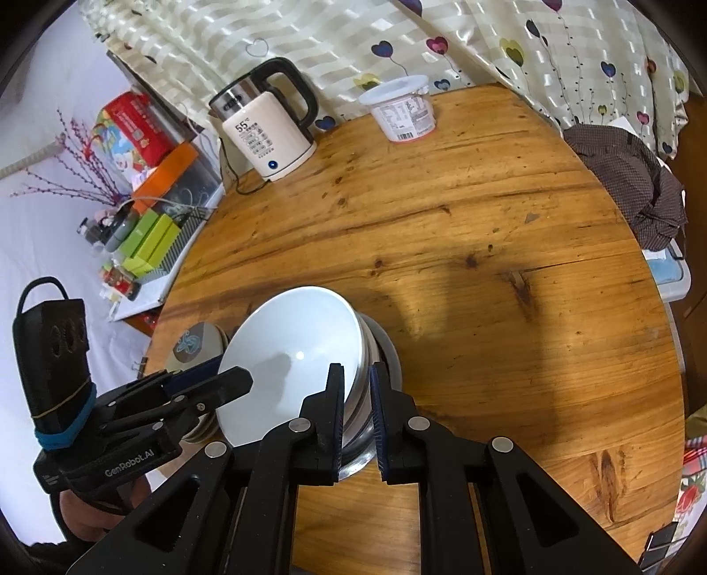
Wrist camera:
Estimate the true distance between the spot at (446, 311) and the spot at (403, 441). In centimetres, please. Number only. 14.7
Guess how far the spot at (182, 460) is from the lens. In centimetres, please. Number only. 25.2
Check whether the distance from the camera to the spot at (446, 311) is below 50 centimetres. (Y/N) Y.
